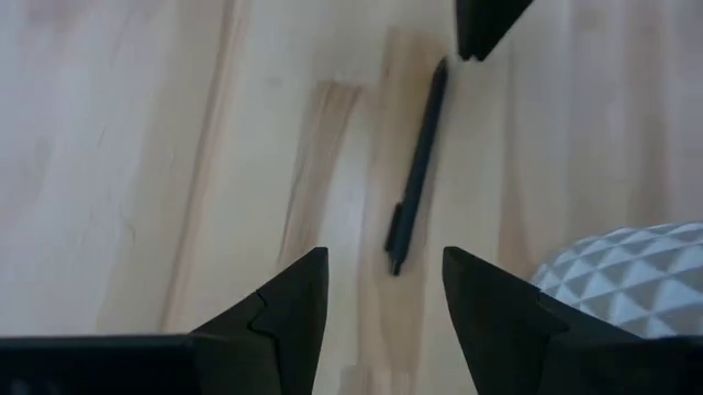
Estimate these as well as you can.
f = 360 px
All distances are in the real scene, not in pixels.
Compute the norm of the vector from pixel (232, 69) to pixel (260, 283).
About 12.9cm

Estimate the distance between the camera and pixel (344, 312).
About 20.3cm

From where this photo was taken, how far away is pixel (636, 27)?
About 26.4cm

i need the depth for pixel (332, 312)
About 20.2cm

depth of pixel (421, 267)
About 21.3cm

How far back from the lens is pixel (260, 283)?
About 19.9cm

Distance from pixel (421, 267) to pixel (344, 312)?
About 5.3cm

